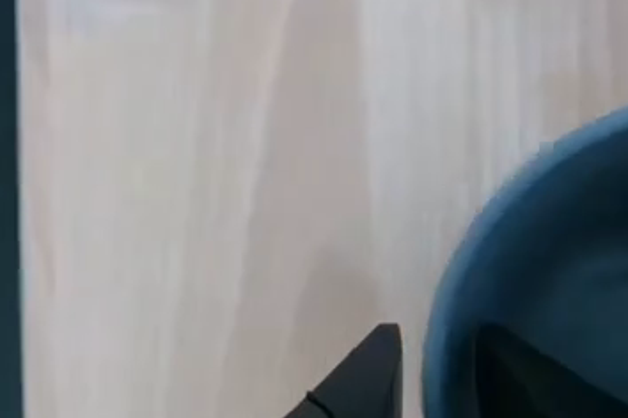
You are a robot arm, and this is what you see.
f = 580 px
Operator: Is the board @ (298, 85) located on the left relative to the gripper in this image? Return a boolean.
Robot: true
Operator: What's the approach distance from the fingertips to the board @ (298, 85) in mm?
Robot: 81
